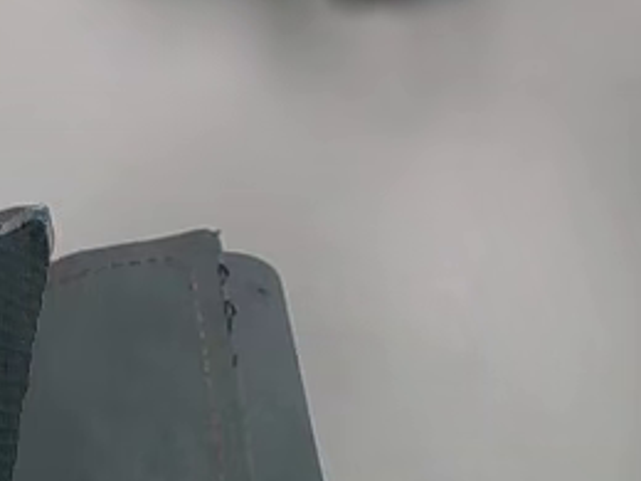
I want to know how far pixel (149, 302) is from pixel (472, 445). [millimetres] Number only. 75
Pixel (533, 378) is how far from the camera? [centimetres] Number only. 21.8
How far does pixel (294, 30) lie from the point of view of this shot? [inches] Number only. 11.2
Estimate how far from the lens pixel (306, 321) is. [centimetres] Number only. 22.5
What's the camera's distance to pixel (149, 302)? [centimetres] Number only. 18.3
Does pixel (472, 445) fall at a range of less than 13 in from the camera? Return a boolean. true
